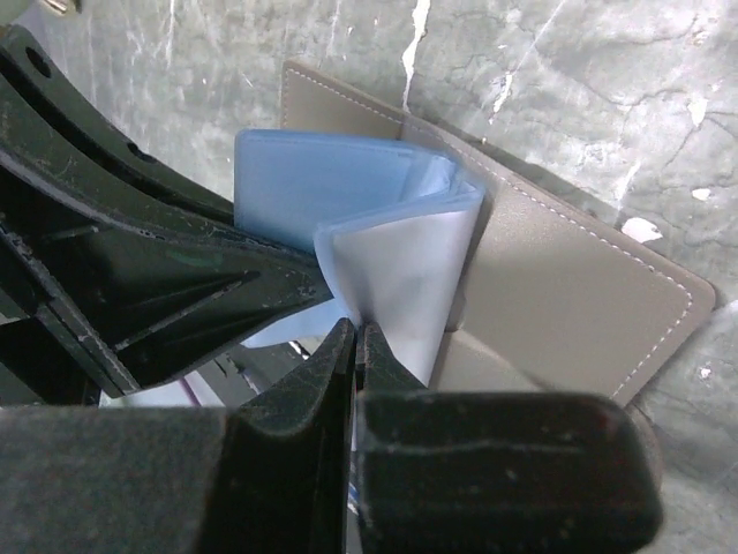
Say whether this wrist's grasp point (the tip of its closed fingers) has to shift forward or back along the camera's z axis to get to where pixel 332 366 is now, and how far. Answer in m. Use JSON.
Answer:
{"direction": "back", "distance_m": 0.047}

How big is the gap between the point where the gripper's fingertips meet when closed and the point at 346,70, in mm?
95

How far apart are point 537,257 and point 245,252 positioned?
8.9 cm

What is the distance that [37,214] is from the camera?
0.351 ft

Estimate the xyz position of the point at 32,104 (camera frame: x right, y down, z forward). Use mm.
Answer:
(-88, -43, 115)

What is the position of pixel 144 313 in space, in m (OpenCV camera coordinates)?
(-0.073, 0.012, 0.142)

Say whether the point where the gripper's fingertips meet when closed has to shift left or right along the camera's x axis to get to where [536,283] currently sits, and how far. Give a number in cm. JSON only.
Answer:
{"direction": "right", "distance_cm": 5.1}

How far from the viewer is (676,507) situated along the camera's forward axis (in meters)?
0.125

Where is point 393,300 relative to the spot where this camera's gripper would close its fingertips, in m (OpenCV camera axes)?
(0.008, -0.008, -0.007)

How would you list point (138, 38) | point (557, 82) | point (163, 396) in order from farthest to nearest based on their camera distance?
point (163, 396) → point (138, 38) → point (557, 82)

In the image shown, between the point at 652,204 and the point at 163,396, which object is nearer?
the point at 652,204

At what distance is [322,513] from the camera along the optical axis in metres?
0.066

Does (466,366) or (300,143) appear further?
(466,366)

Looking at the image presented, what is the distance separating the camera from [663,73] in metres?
0.099

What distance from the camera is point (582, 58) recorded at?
110 millimetres

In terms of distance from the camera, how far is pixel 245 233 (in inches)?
5.81

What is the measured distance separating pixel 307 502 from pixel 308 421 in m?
0.012

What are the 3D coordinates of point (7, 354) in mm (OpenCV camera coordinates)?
(-94, 21, 114)

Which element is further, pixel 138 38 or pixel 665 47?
pixel 138 38

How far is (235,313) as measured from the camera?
0.523ft

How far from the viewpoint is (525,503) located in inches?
1.14

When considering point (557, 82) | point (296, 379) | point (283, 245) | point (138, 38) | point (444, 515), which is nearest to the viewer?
point (444, 515)

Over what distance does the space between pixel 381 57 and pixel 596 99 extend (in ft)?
0.251

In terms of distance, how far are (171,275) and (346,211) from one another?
58 mm

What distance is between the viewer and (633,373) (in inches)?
4.83

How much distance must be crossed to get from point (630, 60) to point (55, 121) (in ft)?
0.473

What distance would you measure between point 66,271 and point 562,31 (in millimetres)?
141
